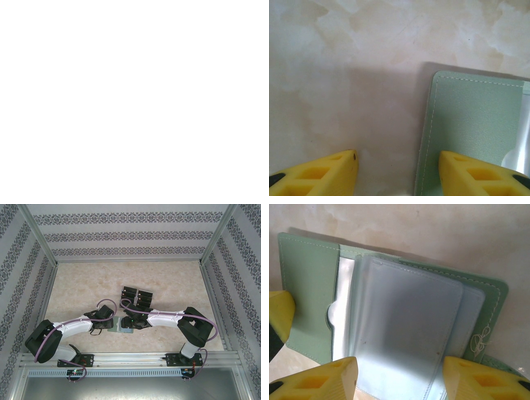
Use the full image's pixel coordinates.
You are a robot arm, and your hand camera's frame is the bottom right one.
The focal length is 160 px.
How much more must the gripper move forward for its fingers to be level with the green cover @ (x=308, y=297)?
A. 3.0 centimeters
B. 4.8 centimeters
=> B.
Lining up with the green cover @ (x=308, y=297) — what's the left/right and up/down move for the gripper?
A. left by 7.4 centimeters / up by 2.1 centimeters
B. right by 7.4 centimeters / down by 2.1 centimeters
C. right by 7.4 centimeters / up by 2.1 centimeters
D. left by 7.4 centimeters / down by 2.1 centimeters
=> A.
